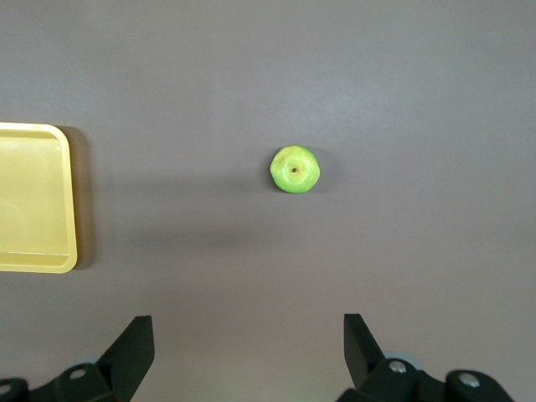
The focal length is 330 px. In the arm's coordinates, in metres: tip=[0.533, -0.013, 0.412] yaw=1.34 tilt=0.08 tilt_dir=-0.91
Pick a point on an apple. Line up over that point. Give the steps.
Apple: pixel (295, 169)
Going straight down, the gripper lands at: (273, 194)
Gap right in the image ≈ 0.036 m
Gap up in the image ≈ 0.048 m
Image right, in the arm's axes = (cos(yaw), sin(yaw)) = (cos(1.34), sin(1.34)) = (0.229, 0.973)
Image up, in the arm's axes = (-sin(yaw), cos(yaw)) = (-0.973, 0.229)
Move = gap right * image right + gap up * image up = 0.036 * (0.229, 0.973) + 0.048 * (-0.973, 0.229) = (-0.038, 0.046) m
Goal = tip + move = (0.533, -0.013) + (-0.038, 0.046) = (0.495, 0.033) m
Length of the move = sqrt((-0.038)^2 + 0.046^2) = 0.060 m
Lined up already (within 0.02 m)? 0.060 >= 0.02, so no
